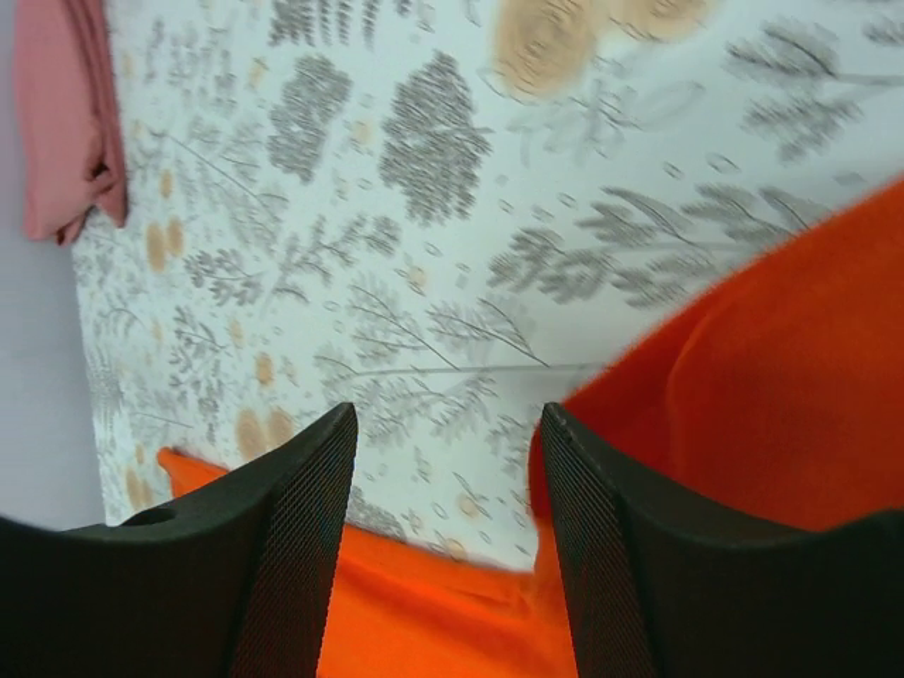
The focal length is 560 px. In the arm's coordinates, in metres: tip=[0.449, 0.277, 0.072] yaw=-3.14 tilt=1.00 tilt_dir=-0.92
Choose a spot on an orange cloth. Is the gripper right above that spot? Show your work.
Orange cloth: pixel (791, 369)
Going straight down, the gripper lands at: (562, 385)
Error right in the image ~ 0.070 m
Error up in the image ~ 0.016 m
Image right, in the arm's axes = (cos(yaw), sin(yaw)) = (cos(-3.14), sin(-3.14)) = (-1.000, -0.002)
Image up, in the arm's axes = (-sin(yaw), cos(yaw)) = (0.002, -1.000)
Move = error right * image right + error up * image up = 0.070 * (-1.000, -0.002) + 0.016 * (0.002, -1.000) = (-0.070, -0.016) m
New position = tip + move = (0.449, 0.277) + (-0.070, -0.016) = (0.379, 0.261) m
Distance to move = sqrt((-0.070)**2 + (-0.016)**2) = 0.072 m
Lined up (within 0.02 m)? 0.072 >= 0.02, so no
